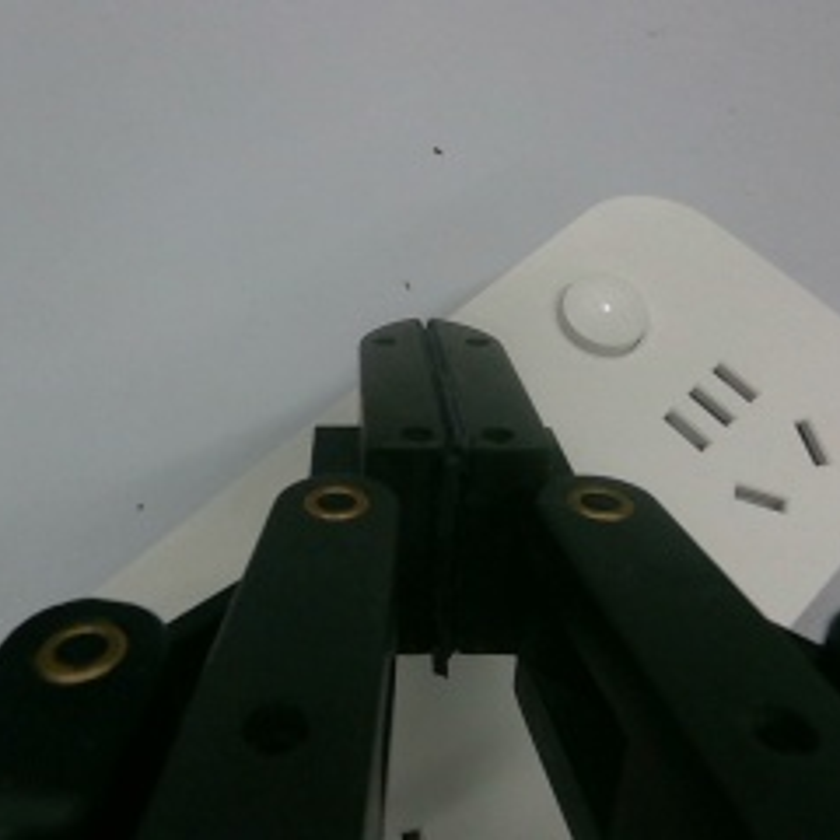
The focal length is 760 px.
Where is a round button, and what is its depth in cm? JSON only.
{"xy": [600, 306], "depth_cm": 12.4}
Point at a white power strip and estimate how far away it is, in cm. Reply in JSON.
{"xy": [719, 397], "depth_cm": 11.8}
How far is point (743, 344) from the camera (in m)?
0.123
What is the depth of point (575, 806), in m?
0.071
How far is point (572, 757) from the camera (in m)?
0.071
